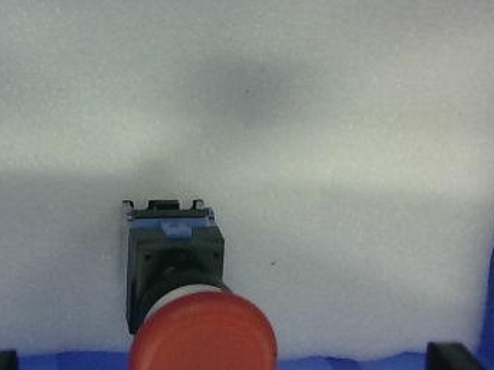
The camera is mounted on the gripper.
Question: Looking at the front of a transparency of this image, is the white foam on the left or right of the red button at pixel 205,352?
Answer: left

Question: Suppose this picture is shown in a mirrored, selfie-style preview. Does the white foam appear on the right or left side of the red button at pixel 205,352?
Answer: right

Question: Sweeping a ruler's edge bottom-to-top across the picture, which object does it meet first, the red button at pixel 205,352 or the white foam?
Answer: the red button

